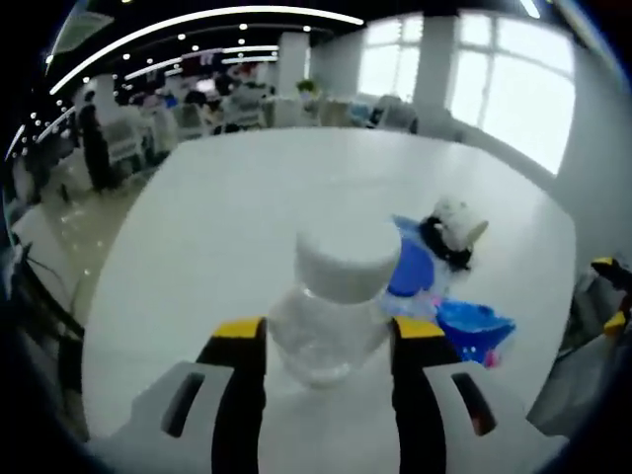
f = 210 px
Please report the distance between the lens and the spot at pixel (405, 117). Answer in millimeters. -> It's roughly 2019 millimeters from the lens.
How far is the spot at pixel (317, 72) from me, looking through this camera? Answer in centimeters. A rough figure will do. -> Maybe 466 centimeters.
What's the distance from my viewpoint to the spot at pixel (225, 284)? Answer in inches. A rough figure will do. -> Somewhere near 9 inches.
